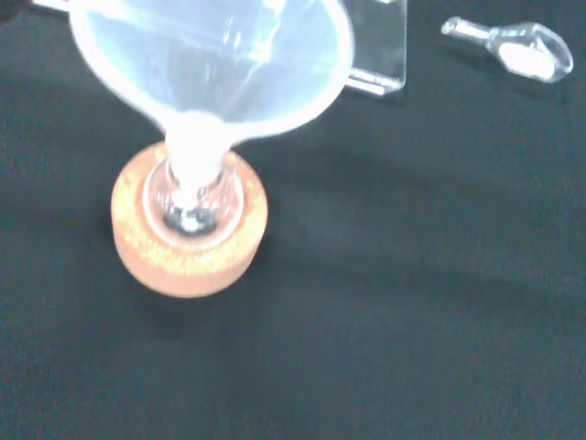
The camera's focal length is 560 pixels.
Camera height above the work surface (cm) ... 29
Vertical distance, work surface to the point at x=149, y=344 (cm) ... 0
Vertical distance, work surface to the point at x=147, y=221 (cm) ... 3
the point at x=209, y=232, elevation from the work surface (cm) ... 3
